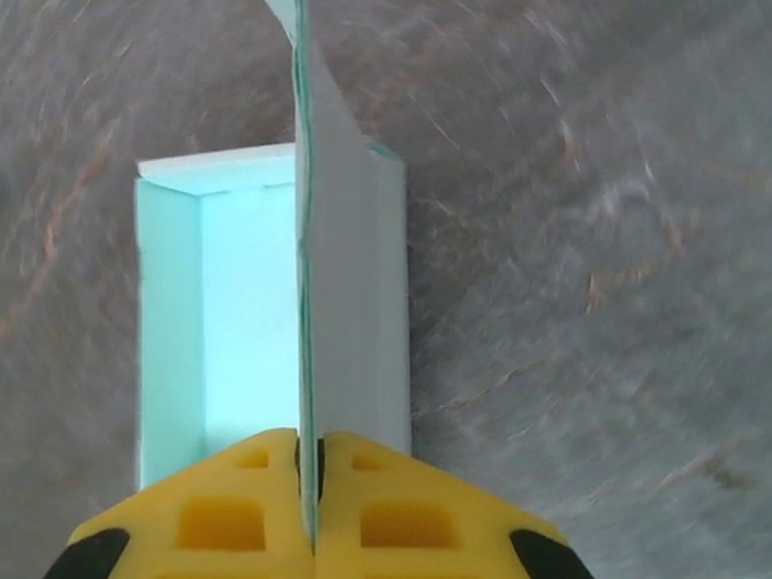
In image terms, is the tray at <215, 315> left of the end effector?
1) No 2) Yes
2)

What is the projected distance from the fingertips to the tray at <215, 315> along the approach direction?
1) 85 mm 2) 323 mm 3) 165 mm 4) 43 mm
3)

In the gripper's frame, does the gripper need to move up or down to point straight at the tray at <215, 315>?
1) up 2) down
2)

